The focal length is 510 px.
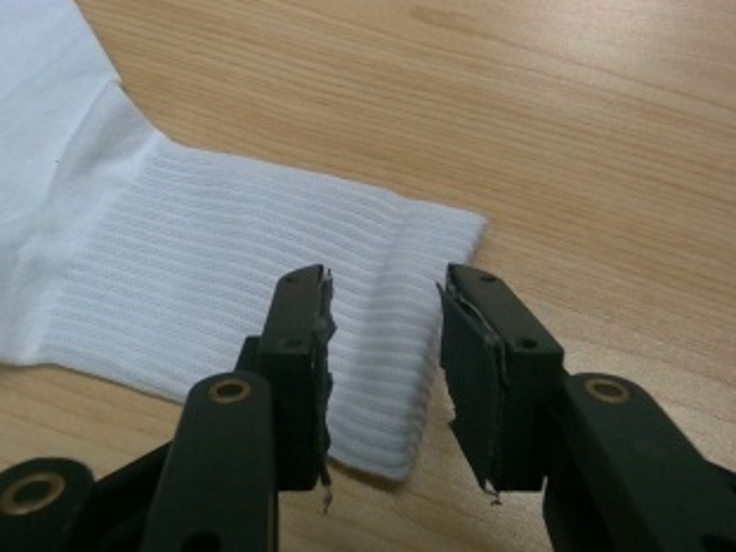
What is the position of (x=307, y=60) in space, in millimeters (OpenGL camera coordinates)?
(-21, 74, -174)

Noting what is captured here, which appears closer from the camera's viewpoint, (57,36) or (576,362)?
(576,362)

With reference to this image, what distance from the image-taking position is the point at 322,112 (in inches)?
6.51

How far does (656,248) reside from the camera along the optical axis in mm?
144

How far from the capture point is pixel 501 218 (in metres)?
0.149

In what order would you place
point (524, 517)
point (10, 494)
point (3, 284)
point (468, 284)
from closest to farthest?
point (10, 494) < point (468, 284) < point (524, 517) < point (3, 284)

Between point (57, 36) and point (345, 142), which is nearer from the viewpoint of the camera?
point (345, 142)

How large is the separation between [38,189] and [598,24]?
0.630ft

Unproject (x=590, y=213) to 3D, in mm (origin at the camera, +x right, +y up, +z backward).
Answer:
(63, 18, -149)

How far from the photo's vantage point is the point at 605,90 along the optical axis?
0.543 ft

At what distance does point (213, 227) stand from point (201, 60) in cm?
6.8

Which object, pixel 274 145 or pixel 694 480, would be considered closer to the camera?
pixel 694 480

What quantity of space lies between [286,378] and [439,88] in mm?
126

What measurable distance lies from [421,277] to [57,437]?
103 mm

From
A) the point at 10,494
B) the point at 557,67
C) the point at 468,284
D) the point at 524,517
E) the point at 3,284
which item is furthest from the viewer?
the point at 557,67

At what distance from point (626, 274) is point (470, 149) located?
57 mm

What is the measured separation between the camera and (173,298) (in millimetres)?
141

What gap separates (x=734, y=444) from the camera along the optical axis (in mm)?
124

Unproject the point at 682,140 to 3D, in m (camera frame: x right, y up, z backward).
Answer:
(0.094, 0.041, -0.158)

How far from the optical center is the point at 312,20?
0.181 metres

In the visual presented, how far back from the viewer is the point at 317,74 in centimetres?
17.2

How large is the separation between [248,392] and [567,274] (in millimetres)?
103

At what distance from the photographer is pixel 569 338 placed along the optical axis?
0.443 feet
